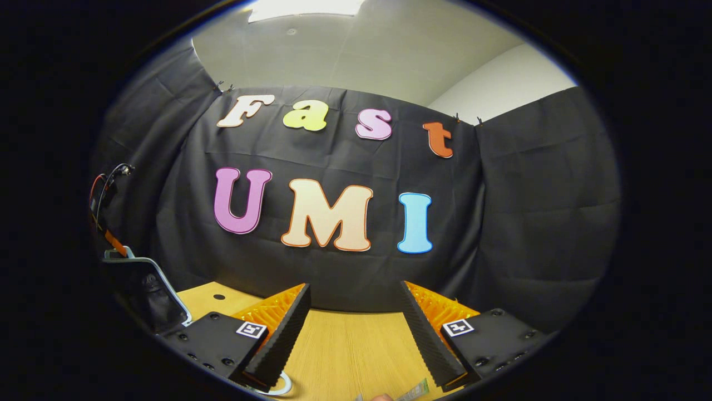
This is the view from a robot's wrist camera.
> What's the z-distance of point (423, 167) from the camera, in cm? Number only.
85.6
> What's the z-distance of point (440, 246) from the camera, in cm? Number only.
77.3
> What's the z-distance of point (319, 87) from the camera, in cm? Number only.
87.8
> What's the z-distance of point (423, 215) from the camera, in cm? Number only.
79.2
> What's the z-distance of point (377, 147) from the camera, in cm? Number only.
83.6
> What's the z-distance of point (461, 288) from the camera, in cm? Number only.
79.5
